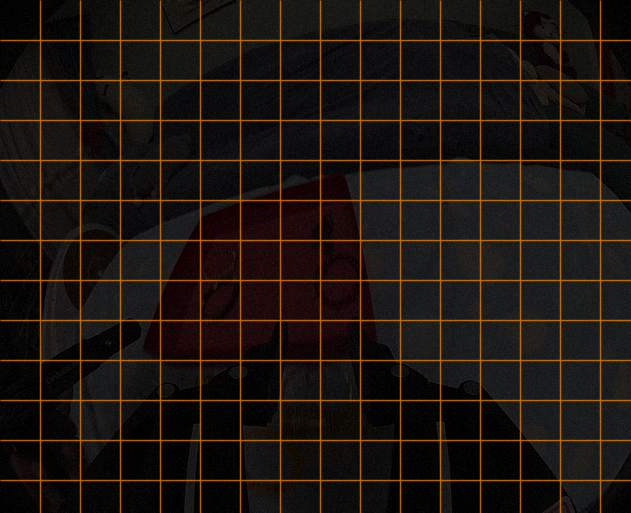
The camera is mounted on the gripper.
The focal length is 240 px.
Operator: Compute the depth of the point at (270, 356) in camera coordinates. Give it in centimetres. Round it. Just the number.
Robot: 9
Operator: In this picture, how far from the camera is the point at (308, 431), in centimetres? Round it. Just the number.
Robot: 16
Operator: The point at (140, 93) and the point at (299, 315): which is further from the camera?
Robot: point at (140, 93)
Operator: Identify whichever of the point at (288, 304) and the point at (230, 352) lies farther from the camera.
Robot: point at (288, 304)
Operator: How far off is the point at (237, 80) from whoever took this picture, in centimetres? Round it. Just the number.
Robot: 105
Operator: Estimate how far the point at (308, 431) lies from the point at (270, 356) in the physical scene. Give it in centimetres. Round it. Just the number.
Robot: 12
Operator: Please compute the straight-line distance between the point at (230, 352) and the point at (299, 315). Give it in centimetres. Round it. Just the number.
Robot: 8
